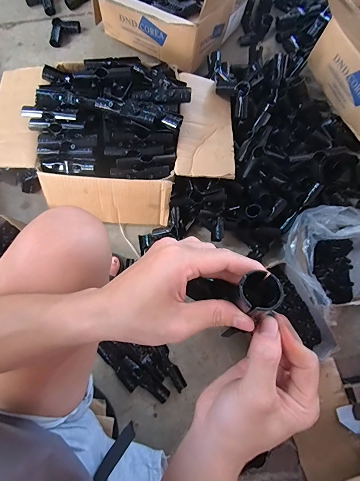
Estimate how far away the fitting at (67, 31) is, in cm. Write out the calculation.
Edges: (50, 32), (80, 32)
Physical size: about 9.1 cm
Size in pixels = 80 - 50 = 30 px
Focal length: about 290 px
Depth = focal length * physical size / size in pixels = 290 * 9.1 / 30 = 88.0 cm
